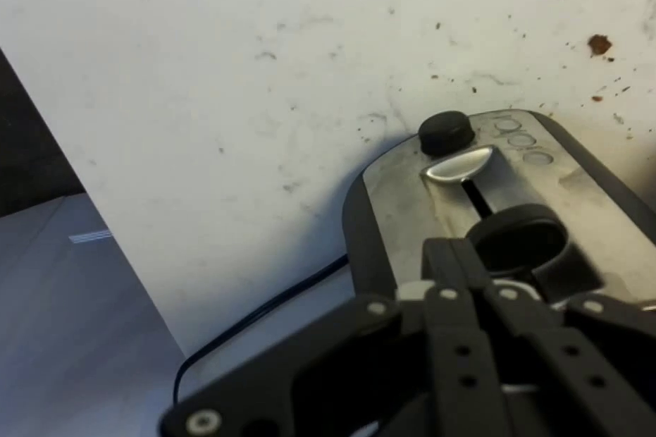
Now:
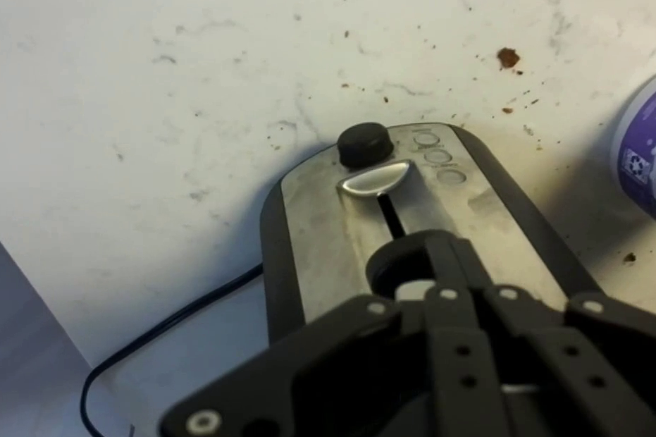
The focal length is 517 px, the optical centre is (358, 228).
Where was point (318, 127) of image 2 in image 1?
[406, 118]
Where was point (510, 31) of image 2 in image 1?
[602, 17]
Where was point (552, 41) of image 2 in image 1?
[645, 27]
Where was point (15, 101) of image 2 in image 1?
[132, 99]
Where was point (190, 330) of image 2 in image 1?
[277, 320]
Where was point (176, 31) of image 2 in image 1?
[277, 28]
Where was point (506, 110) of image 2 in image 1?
[596, 98]
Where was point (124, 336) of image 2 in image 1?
[215, 325]
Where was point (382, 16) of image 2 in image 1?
[473, 7]
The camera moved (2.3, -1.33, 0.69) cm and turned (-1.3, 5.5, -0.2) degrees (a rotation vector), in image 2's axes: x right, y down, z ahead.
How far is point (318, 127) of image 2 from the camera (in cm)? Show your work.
Match in image 1: (406, 118)
Lens distortion: small
Corrected for the turn = (406, 118) rotated by (1.3, -5.5, 0.2) degrees = (357, 106)
Parallax in x = 357 - 318 = 39 px
Pixels from centre = 357 - 358 = -1 px
Depth = (focal length · move right - pixels from centre · move ahead) / parallax = (517 · 2.3 - (-1) · 0.69) / 39 = (1189.1 - (-0.69)) / 39 = 1189.79 / 39 = 30.5 cm
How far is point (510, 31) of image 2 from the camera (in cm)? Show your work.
Match in image 1: (602, 17)
Lens distortion: small
Corrected for the turn = (602, 17) rotated by (1.3, -5.5, 0.2) degrees = (546, 13)
Parallax in x = 546 - 510 = 36 px
Pixels from centre = 546 - 358 = 188 px
Depth = (focal length · move right - pixels from centre · move ahead) / parallax = (517 · 2.3 - 188 · 0.69) / 36 = (1189.1 - 129.72) / 36 = 1059.38 / 36 = 29.4 cm
